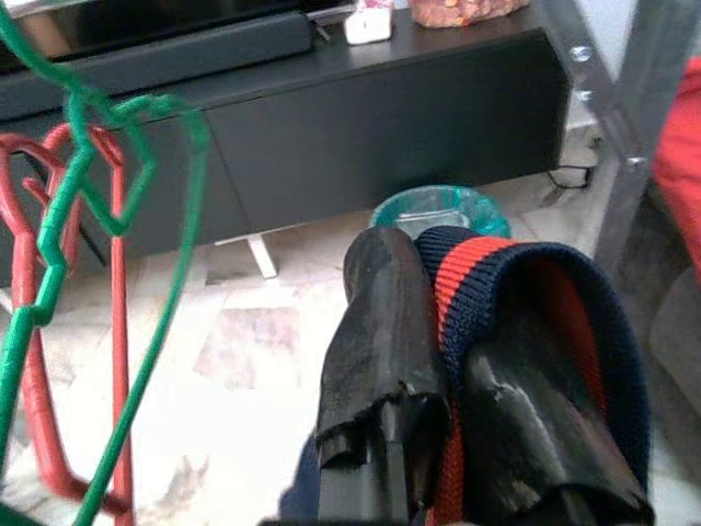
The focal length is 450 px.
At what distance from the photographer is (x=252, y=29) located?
91.6 cm

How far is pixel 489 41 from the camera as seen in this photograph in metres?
0.835

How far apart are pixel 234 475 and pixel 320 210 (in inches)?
22.70

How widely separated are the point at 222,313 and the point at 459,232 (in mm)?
1153

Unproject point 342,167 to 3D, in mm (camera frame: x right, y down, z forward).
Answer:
(-20, -186, 963)

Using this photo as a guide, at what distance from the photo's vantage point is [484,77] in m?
0.874

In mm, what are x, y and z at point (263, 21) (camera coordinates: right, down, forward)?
(-184, -482, 924)

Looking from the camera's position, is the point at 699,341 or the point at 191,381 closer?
the point at 699,341

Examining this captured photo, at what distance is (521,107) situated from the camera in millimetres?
918

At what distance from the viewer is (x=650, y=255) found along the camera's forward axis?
61.7 cm

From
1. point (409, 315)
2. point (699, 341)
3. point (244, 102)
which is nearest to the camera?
point (409, 315)

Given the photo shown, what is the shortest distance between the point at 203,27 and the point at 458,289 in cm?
113.5

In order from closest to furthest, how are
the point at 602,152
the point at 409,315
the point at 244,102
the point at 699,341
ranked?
the point at 409,315 → the point at 602,152 → the point at 699,341 → the point at 244,102

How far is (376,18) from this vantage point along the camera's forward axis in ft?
3.038

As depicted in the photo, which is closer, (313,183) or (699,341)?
(699,341)

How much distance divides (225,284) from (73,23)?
2.296ft

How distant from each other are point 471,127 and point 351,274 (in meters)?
0.932

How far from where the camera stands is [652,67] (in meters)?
0.223

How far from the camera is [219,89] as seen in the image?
883 millimetres

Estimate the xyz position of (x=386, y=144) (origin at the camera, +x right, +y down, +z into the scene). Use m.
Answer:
(0.074, -0.230, 0.940)

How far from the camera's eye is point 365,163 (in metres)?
0.965

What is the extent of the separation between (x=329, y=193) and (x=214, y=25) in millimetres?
464
